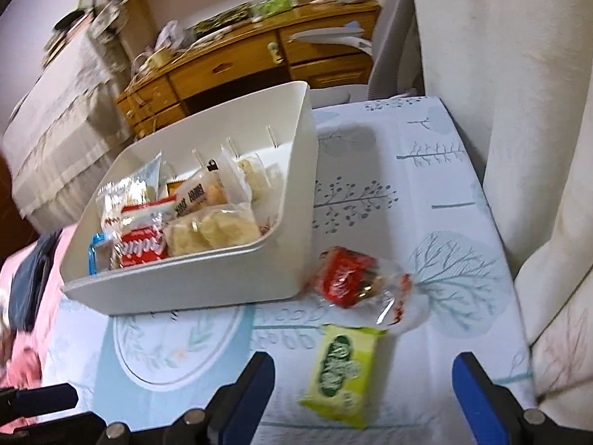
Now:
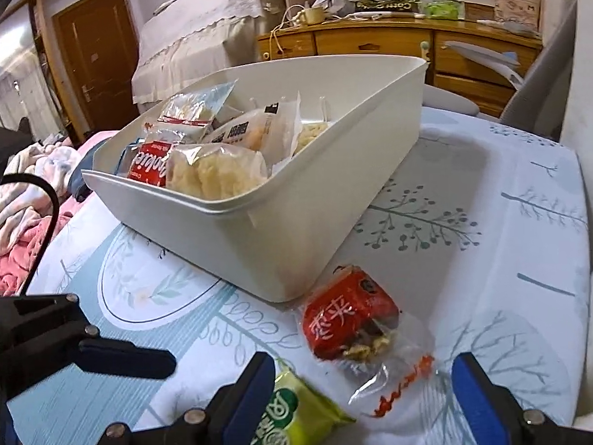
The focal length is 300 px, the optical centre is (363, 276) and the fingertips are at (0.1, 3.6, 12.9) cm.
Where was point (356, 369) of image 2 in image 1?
[371, 302]
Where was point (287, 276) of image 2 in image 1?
[298, 273]
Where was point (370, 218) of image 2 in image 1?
[318, 214]
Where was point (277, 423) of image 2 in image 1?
[345, 358]
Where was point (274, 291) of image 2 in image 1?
[293, 287]
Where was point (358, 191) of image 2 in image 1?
[308, 198]
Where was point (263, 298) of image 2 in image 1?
[283, 298]
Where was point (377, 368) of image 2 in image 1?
[383, 295]
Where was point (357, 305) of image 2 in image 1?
[353, 265]
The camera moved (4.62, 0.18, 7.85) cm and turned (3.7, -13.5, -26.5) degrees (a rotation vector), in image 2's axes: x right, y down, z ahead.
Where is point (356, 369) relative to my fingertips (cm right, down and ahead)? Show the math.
In image 1: (371, 302)
Lens distortion: small
Corrected for the turn = (371, 302) rotated by (-3.7, 13.5, 26.5) degrees = (424, 339)
Disparity in x = 424 - 356 = 68 px
Pixels from centre = 424 - 363 = 61 px
Depth = (focal length * move right - pixels from centre * move ahead) / disparity = (300 * 4.62 - 61 * 7.85) / 68 = (1386 - 478.85) / 68 = 907.15 / 68 = 13.3 cm
Right of the camera = (x - centre x) * depth / focal length = (356 - 363) * 13.3 / 300 = -0.3 cm
Down from the camera = (y - centre y) * depth / focal length = (369 - 276) * 13.3 / 300 = 4.1 cm
From the fingertips = (right, down, depth) - fingertips = (-0.3, 4.1, 13.3) - (0.1, 3.6, 12.9) = (-0.4, 0.5, 0.4) cm
If I closed now, would that point be between the fingertips? yes
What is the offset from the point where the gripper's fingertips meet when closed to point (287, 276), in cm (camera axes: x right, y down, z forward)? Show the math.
In image 1: (298, 273)
Lens distortion: small
Corrected for the turn = (298, 273) rotated by (-3.7, 13.5, 26.5) degrees = (371, 279)
Disparity in x = 371 - 287 = 84 px
Pixels from centre = 371 - 363 = 8 px
Depth = (focal length * move right - pixels from centre * move ahead) / disparity = (300 * 4.62 - 8 * 7.85) / 84 = (1386 - 62.8) / 84 = 1323.2 / 84 = 15.8 cm
Right of the camera = (x - centre x) * depth / focal length = (287 - 363) * 15.8 / 300 = -4.0 cm
Down from the camera = (y - centre y) * depth / focal length = (276 - 276) * 15.8 / 300 = 0.0 cm
From the fingertips = (right, down, depth) - fingertips = (-4.0, 0.0, 15.8) - (0.1, 3.6, 12.9) = (-4.1, -3.6, 2.9) cm
If I closed now, would that point be between the fingertips? no
